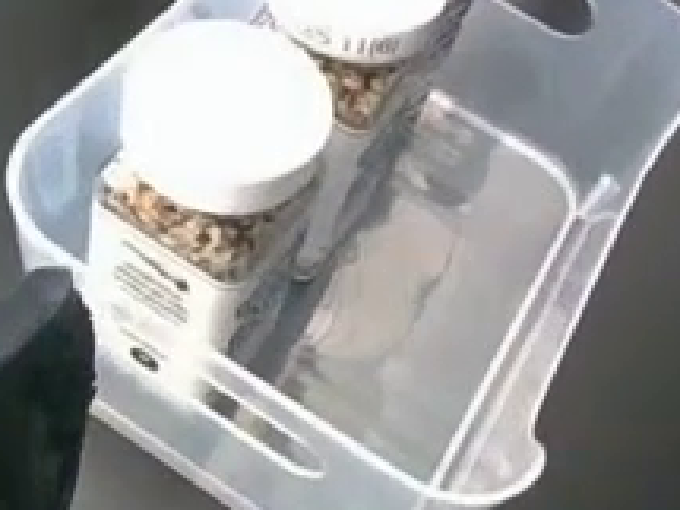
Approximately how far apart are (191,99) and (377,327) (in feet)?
0.461

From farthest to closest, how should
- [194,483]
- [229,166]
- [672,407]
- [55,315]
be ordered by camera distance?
[672,407]
[194,483]
[229,166]
[55,315]

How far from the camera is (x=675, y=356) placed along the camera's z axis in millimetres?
367

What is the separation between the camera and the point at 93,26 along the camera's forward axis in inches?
15.06

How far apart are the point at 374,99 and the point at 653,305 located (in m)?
0.163

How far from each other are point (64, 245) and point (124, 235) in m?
0.024

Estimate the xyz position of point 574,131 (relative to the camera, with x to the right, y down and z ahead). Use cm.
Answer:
(8.7, -4.6, 37.8)

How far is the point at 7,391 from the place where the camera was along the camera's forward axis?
85 millimetres

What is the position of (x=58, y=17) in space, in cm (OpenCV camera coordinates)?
(-10.7, -9.0, 38.1)

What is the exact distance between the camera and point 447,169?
38.5 cm

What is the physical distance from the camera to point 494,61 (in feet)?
1.232

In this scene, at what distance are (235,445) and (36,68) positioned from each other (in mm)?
177

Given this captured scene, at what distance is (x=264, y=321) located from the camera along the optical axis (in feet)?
0.929

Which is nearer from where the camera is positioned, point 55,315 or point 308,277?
point 55,315

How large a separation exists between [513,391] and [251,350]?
85 mm

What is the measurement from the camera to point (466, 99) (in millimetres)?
396

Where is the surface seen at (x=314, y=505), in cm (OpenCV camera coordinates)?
(-0.6, 6.0, 25.8)

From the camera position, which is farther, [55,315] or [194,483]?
[194,483]

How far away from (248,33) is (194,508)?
13.6 cm

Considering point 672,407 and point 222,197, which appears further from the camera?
point 672,407

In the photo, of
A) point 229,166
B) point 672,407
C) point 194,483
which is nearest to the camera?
point 229,166

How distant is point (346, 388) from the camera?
1.064 feet

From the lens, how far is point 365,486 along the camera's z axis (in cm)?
23.6
